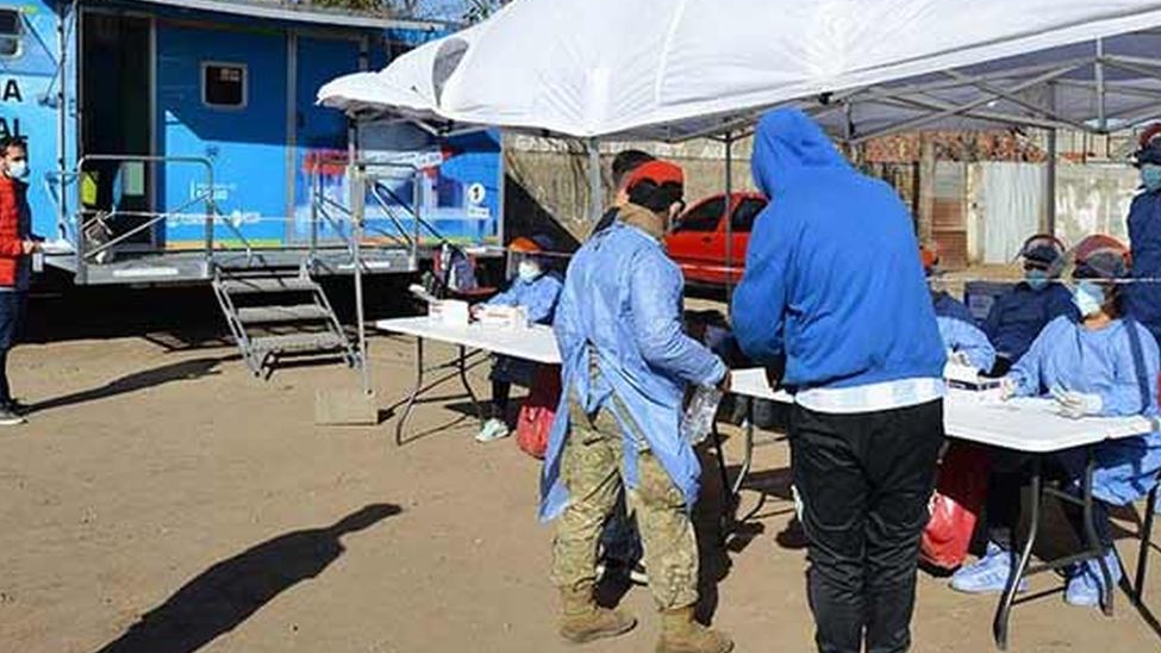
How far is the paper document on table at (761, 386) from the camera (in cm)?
593.0
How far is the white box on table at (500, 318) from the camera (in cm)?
810.9
